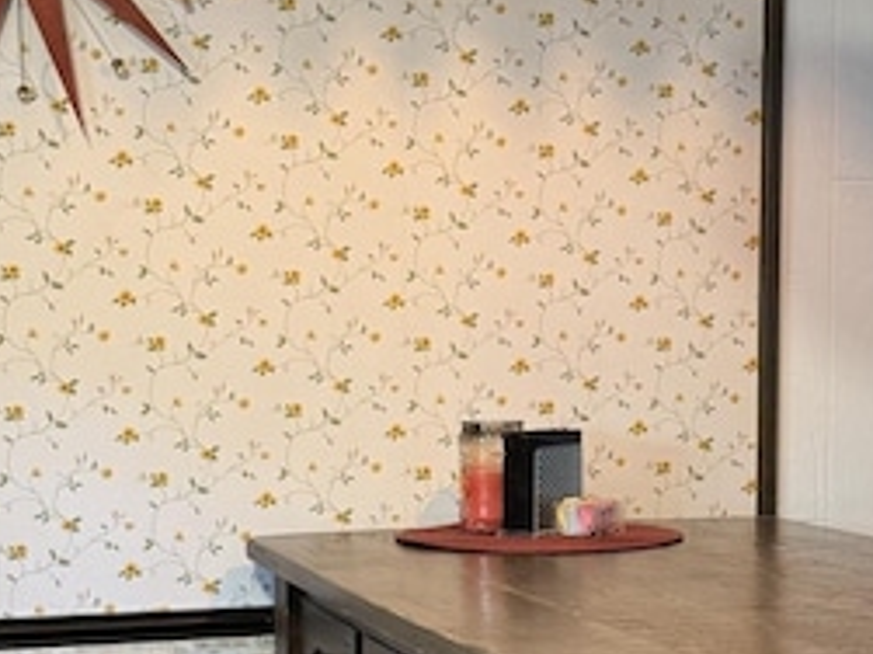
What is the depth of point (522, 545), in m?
2.627
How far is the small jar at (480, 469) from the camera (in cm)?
268.9
